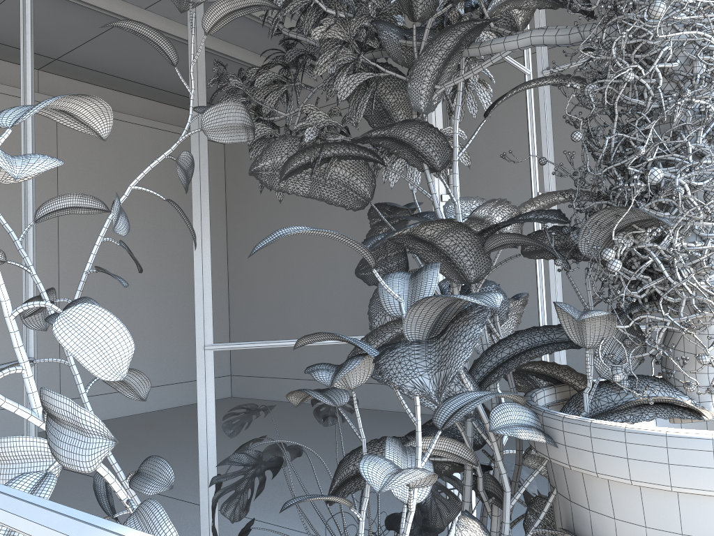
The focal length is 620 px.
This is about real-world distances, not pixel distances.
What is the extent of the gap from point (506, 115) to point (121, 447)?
16.7 feet

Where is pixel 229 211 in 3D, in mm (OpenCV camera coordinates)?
(-1892, -834, 9192)

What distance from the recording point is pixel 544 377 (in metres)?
1.28

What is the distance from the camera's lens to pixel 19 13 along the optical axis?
6208mm

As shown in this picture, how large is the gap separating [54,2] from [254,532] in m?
5.34

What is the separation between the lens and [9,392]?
6691 millimetres

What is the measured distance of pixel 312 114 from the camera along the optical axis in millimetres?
1408

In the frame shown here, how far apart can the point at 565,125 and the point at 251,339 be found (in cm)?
511

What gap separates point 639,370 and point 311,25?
16.9 ft

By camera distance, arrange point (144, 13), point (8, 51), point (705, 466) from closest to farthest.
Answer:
point (705, 466)
point (144, 13)
point (8, 51)

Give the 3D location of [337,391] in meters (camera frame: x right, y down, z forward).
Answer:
(-0.03, 0.21, 1.04)

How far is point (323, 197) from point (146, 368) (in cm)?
716

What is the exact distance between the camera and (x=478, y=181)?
21.9 ft

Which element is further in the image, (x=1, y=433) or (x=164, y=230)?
(x=164, y=230)

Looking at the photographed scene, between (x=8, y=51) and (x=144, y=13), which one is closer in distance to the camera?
(x=144, y=13)

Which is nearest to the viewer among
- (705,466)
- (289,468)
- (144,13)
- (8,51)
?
(705,466)

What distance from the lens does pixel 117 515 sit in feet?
3.45

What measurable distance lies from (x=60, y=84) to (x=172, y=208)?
6.72 feet

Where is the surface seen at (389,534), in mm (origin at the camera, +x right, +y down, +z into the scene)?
(179, 1471, 3411)

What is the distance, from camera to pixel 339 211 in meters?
7.89

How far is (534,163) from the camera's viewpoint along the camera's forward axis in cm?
268

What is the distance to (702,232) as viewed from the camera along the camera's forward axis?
0.96 m

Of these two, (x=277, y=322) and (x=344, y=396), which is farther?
(x=277, y=322)
